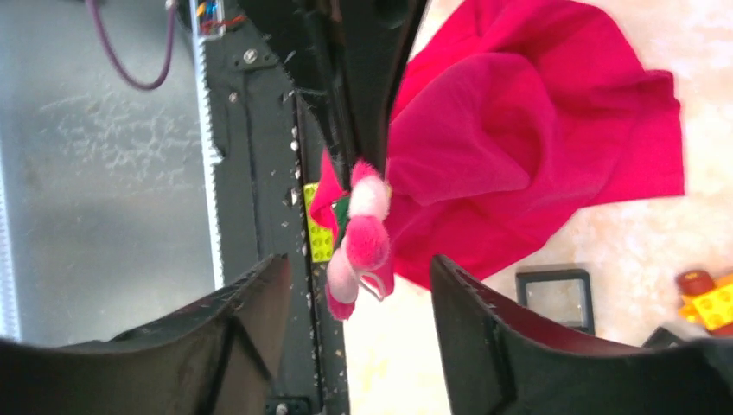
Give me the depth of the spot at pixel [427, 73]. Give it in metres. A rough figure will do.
0.40
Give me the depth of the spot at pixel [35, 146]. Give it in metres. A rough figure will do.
0.54
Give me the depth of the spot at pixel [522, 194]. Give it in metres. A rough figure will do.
0.38
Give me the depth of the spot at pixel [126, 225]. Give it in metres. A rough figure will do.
0.51
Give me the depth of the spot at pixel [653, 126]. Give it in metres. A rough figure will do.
0.36
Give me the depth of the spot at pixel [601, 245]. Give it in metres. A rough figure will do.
0.39
